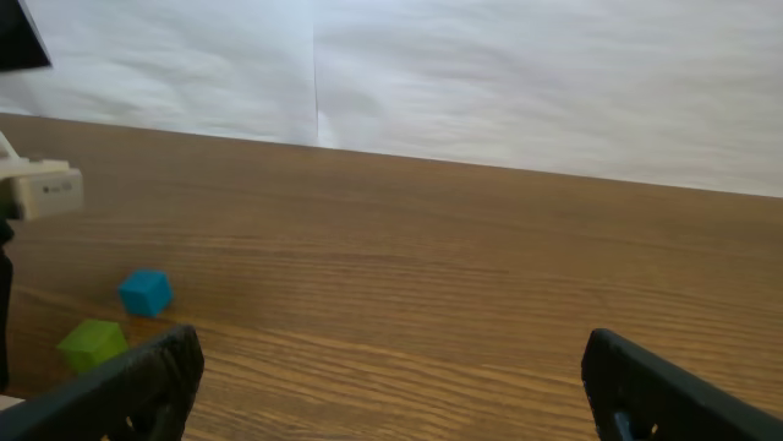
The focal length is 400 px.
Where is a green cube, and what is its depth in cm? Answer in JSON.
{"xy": [93, 342], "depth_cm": 27.1}
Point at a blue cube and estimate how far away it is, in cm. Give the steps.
Location: (144, 289)
Edges: (138, 271), (153, 317)
Size in the image = √((153 - 138)² + (317 - 271)²) = 48 px
Physical size ≈ 4.1 cm
Depth = focal length · physical size / size in the image = 400 · 4.1 / 48 = 34.2 cm
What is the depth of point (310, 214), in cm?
48.1
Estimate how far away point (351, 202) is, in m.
0.511
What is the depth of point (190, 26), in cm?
59.4
